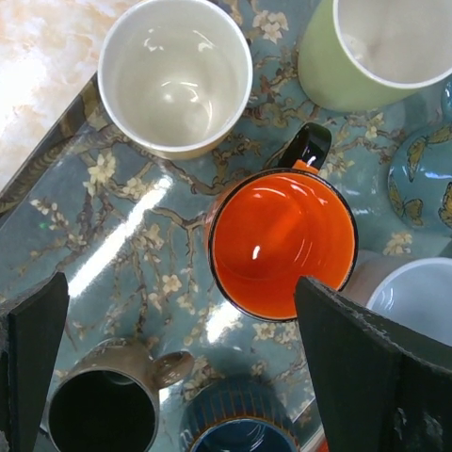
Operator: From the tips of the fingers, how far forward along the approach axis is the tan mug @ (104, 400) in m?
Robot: 0.012 m
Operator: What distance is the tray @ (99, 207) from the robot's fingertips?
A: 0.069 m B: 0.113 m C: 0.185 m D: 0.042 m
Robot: C
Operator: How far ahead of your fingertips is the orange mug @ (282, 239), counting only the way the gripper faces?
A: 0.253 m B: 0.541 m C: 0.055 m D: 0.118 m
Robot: D
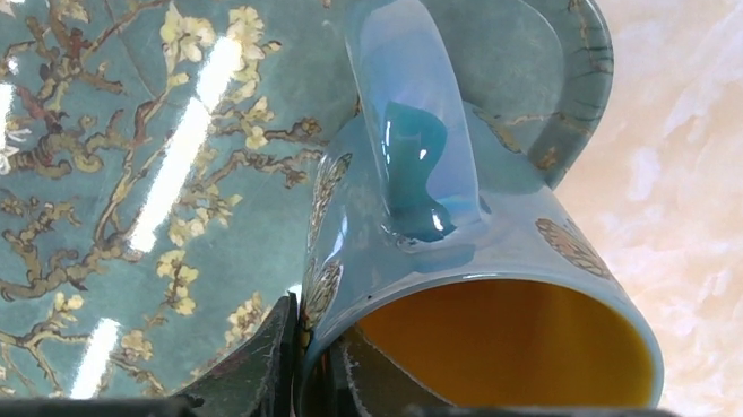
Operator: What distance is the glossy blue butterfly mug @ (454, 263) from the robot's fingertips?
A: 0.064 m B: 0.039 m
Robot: A
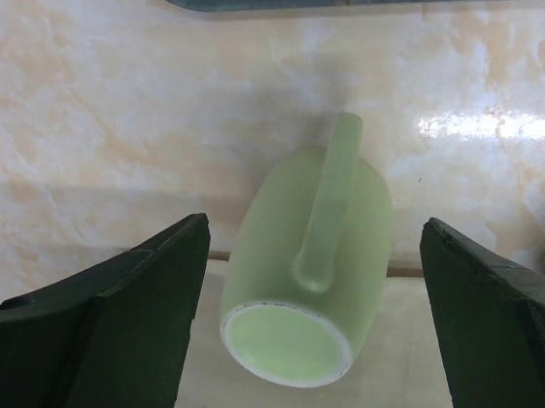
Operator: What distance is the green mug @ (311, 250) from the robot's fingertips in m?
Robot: 0.018 m
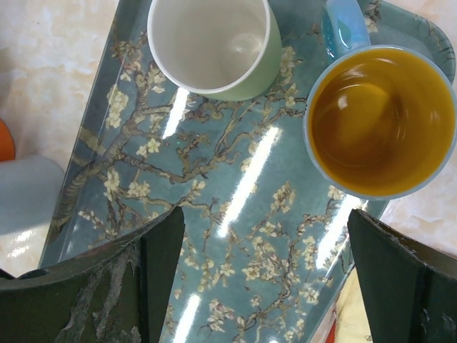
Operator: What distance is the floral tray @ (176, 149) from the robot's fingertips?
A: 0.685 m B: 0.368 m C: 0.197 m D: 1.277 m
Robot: C
